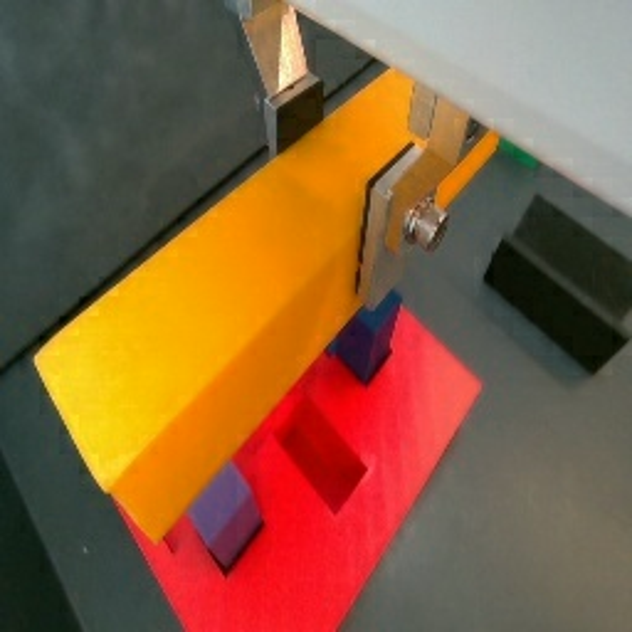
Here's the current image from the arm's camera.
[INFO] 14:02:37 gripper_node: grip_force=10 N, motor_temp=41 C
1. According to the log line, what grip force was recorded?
The recorded grip force was 10 N.
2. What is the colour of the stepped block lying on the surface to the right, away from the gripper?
The block is black.
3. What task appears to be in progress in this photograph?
Block assembly with a gripper
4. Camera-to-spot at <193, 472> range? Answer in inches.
4.7 inches
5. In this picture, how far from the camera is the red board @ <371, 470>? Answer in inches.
10.5 inches
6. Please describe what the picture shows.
A metal gripper holds a long yellow-orange block above a flat red piece with rectangular holes and blue and purple pegs, while a black block rests nearby on a dark grey surface.
